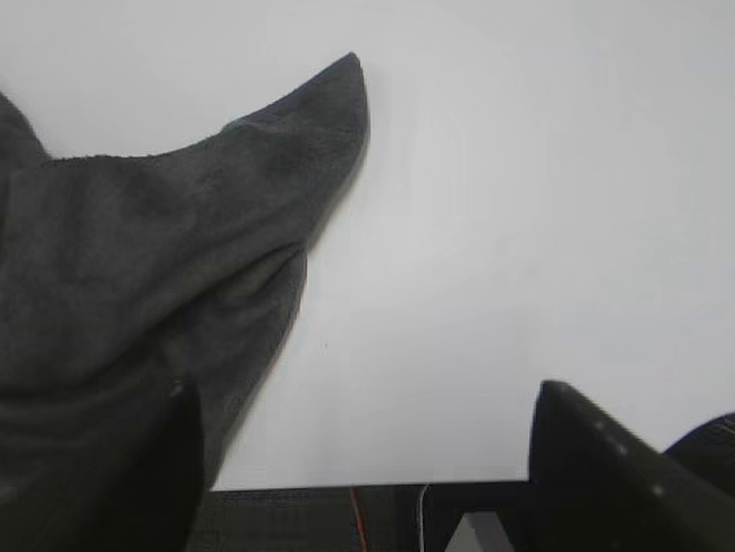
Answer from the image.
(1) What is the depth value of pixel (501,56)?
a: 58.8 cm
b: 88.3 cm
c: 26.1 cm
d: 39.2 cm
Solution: c
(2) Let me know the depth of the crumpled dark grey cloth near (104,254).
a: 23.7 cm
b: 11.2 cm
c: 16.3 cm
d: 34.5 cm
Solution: a
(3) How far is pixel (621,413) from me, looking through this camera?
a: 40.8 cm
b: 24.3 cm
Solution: b
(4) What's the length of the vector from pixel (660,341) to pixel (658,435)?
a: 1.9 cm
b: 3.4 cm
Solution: b
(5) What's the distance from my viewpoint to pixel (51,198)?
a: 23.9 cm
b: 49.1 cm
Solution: a
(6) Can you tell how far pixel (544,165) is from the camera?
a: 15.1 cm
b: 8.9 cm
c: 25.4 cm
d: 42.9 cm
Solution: c
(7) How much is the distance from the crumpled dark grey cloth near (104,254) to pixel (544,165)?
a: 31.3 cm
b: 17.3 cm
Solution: b
